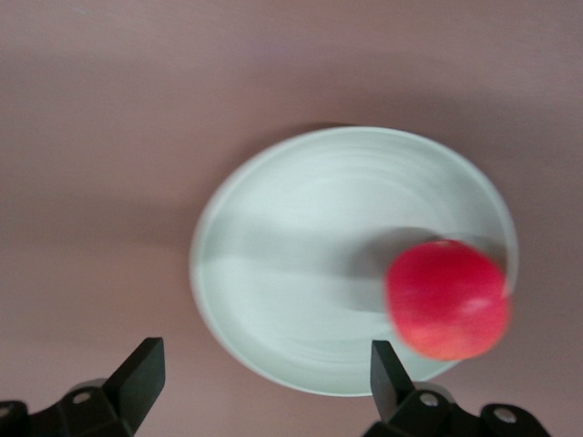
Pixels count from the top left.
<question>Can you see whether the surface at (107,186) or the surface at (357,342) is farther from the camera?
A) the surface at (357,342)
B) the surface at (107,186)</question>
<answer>A) the surface at (357,342)</answer>
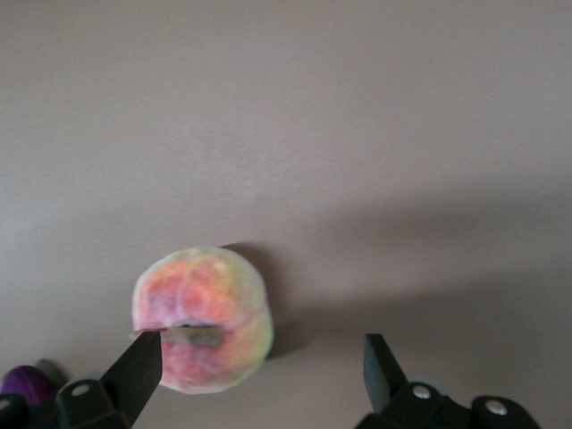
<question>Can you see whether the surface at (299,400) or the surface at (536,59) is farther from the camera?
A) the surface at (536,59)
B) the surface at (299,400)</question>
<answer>B) the surface at (299,400)</answer>
